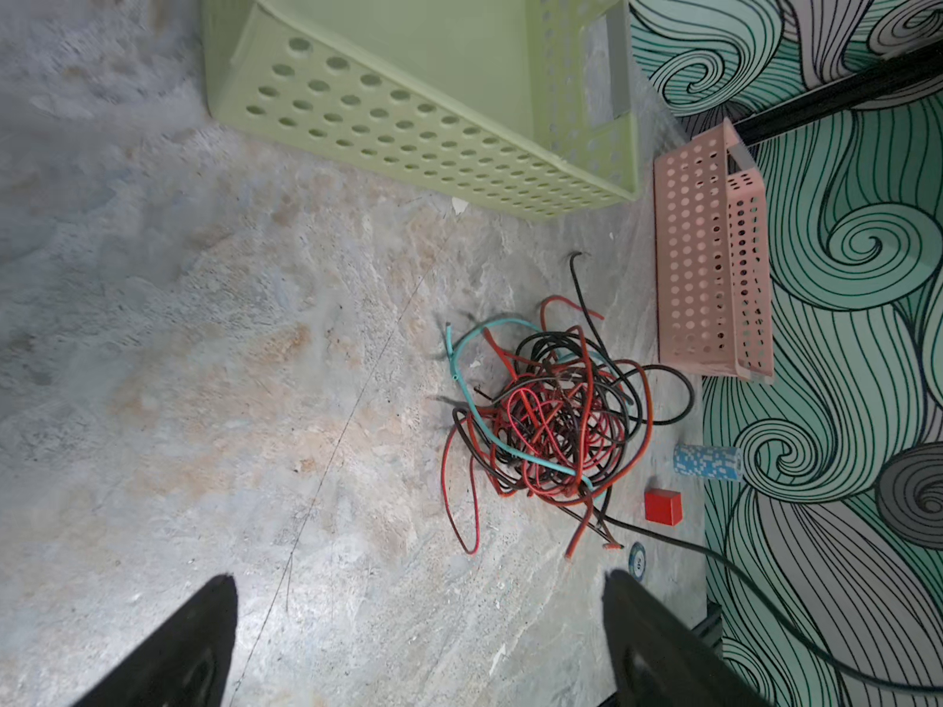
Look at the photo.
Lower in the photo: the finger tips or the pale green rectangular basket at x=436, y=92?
the finger tips

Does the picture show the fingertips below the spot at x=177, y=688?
no

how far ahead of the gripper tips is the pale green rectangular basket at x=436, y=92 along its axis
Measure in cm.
13.3cm

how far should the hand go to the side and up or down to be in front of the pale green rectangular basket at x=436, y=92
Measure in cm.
right by 0.7cm; up by 10.7cm

